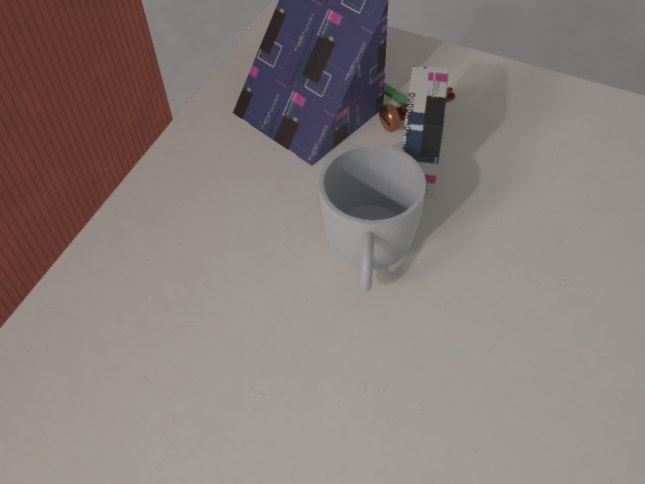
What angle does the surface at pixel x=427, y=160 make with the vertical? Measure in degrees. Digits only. 0
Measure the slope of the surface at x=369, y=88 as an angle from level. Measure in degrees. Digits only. 90
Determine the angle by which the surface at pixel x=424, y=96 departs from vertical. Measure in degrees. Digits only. 90
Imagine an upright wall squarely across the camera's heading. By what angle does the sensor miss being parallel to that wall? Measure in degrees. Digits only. 53
